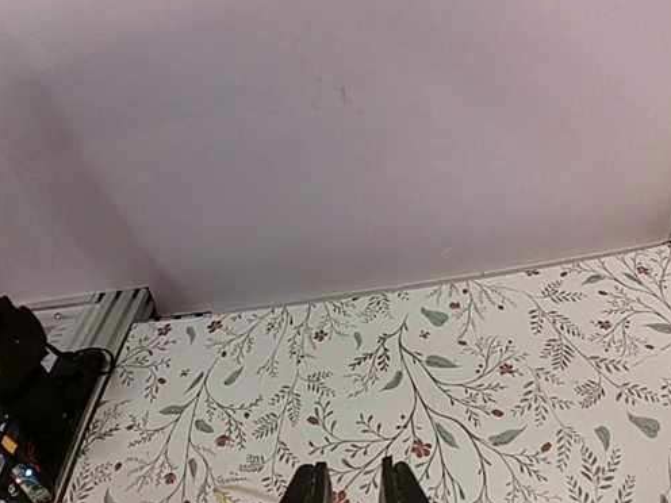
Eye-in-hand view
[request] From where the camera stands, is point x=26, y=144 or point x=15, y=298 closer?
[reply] point x=26, y=144
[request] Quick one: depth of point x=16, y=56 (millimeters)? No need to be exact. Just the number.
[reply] 403
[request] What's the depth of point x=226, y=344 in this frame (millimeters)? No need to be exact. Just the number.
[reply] 465
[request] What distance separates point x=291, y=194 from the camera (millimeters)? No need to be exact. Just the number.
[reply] 502
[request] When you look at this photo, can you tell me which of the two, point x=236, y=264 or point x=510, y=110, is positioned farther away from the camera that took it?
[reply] point x=236, y=264
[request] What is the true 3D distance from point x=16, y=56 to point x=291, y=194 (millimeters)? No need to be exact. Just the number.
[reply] 363
